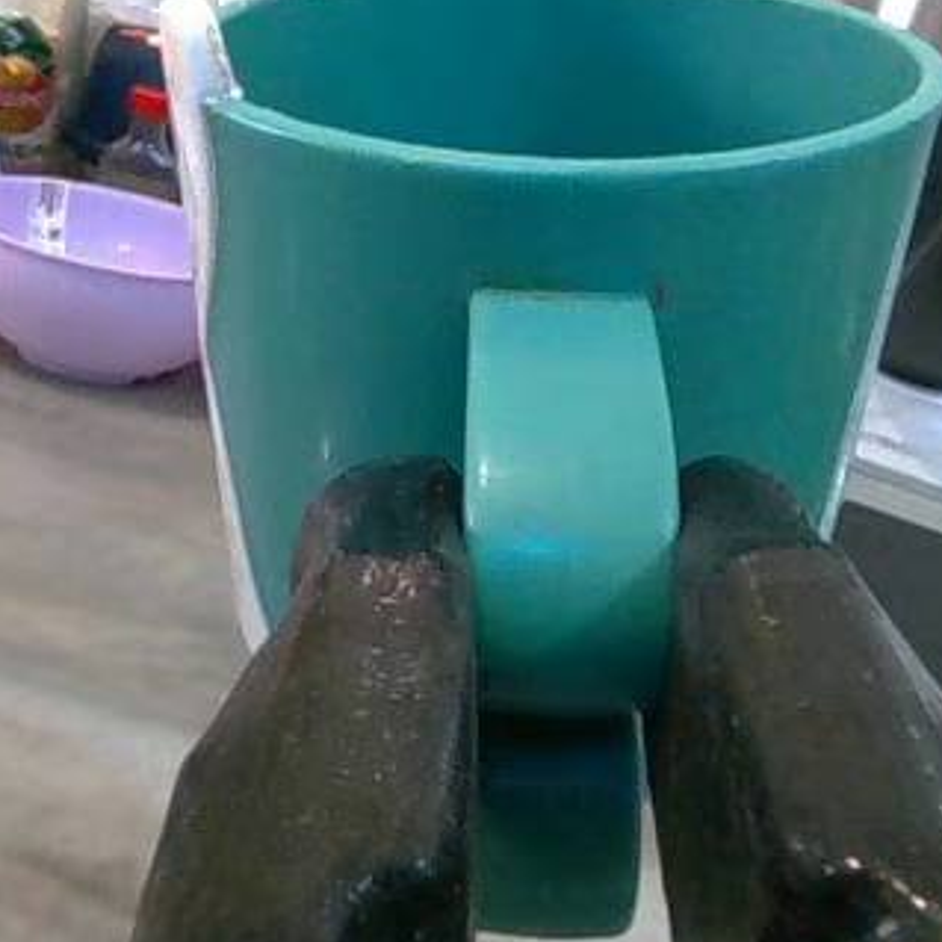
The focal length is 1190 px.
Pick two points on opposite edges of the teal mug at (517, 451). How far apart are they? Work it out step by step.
Physical size ≈ 7.0 cm
Endpoints: (219, 451), (846, 451)
Size in the image = 846 - 219 = 627 px
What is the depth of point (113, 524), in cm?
41.1
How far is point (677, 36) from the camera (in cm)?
15.7
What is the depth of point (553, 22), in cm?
16.2
